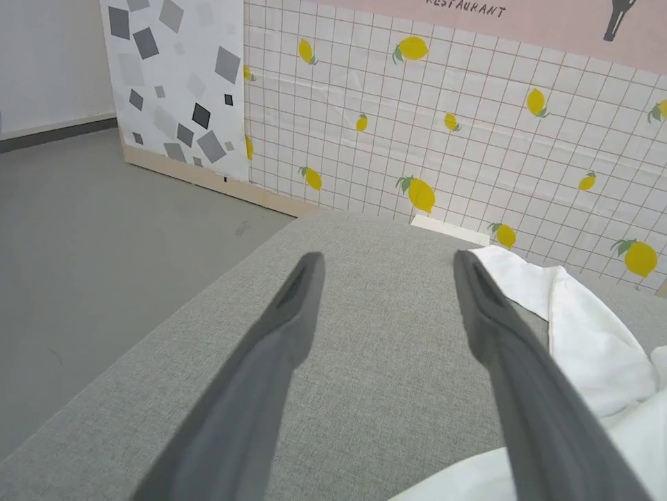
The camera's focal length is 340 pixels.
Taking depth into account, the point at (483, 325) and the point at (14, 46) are 1.827 m apart.
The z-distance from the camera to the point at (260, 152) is 1.100 m.
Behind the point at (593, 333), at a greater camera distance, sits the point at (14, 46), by 0.970 m.
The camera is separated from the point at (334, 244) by 0.423 m.
